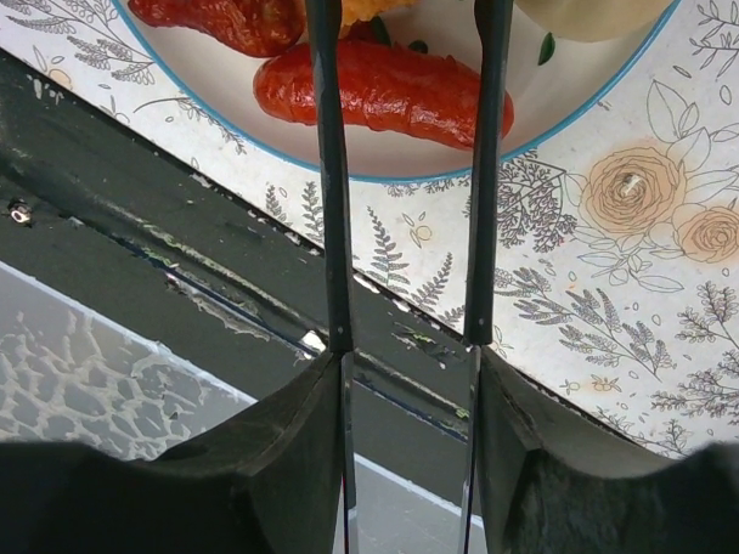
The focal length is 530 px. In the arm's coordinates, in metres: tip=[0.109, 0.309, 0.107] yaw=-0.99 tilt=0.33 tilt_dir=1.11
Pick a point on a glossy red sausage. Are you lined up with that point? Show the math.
Glossy red sausage: pixel (410, 90)
Going straight down, the gripper lands at: (451, 203)
Offset right in the picture ≈ -0.012 m
Offset up in the picture ≈ 0.057 m
Picture right, in the arm's axes = (cos(yaw), sin(yaw)) = (cos(-0.99), sin(-0.99)) = (0.549, -0.836)
Picture up, in the arm's axes = (-sin(yaw), cos(yaw)) = (0.836, 0.549)
Move = offset right · picture right + offset up · picture up = -0.012 · (0.549, -0.836) + 0.057 · (0.836, 0.549) = (0.041, 0.041) m
New position = tip + move = (0.109, 0.309) + (0.041, 0.041) = (0.150, 0.350) m
Length of the move = √(0.041² + 0.041²) = 0.058 m
Lined up (within 0.02 m)? 0.058 ≥ 0.02, so no
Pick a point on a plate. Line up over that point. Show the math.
Plate: pixel (564, 72)
Going straight down, the gripper lands at: (451, 203)
Offset right in the picture ≈ 0.039 m
Offset up in the picture ≈ 0.059 m
Picture right, in the arm's axes = (cos(yaw), sin(yaw)) = (cos(-0.99), sin(-0.99)) = (0.549, -0.836)
Picture up, in the arm's axes = (-sin(yaw), cos(yaw)) = (0.836, 0.549)
Move = offset right · picture right + offset up · picture up = 0.039 · (0.549, -0.836) + 0.059 · (0.836, 0.549) = (0.071, 0.000) m
New position = tip + move = (0.109, 0.309) + (0.071, 0.000) = (0.180, 0.309) m
Length of the move = √(0.071² + 0.000²) = 0.071 m
Already lined up (within 0.02 m)? 0.071 ≥ 0.02, so no
